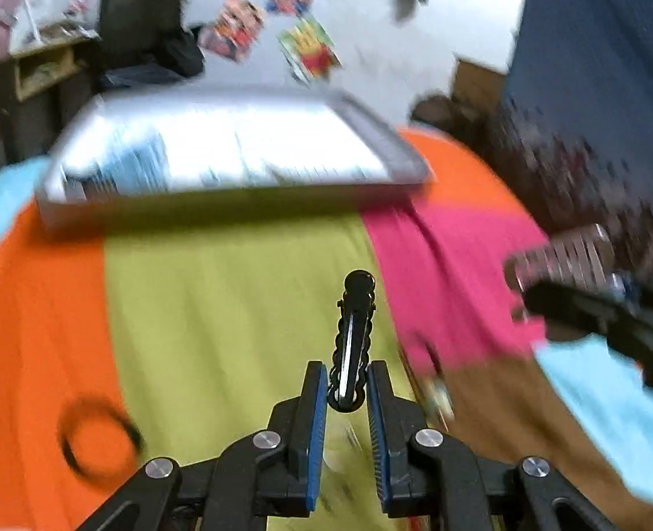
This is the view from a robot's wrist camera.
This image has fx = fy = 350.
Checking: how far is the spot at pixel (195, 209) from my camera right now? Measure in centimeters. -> 26.0cm
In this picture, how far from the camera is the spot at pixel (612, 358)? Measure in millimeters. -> 309mm
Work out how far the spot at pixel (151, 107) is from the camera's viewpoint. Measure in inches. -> 15.4in
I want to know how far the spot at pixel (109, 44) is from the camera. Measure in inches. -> 45.7in
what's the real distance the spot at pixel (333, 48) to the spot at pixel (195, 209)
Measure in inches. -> 82.6in
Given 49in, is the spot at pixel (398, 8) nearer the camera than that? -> No
